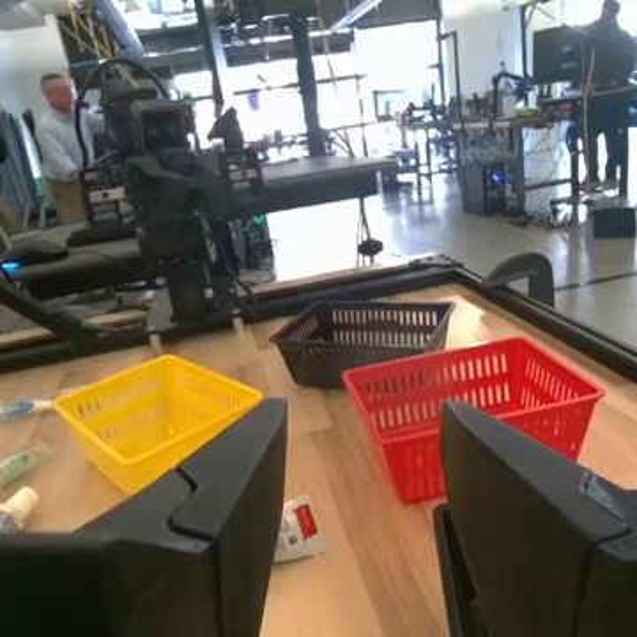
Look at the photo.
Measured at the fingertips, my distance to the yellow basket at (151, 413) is 44.4 centimeters.
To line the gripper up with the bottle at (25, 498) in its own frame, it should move 22.5 centimeters left and 20.9 centimeters down.
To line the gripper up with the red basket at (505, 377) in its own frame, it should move 13.7 centimeters right and 14.9 centimeters down.
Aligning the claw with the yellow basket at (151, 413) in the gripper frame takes 16.4 centimeters left and 20.3 centimeters down.
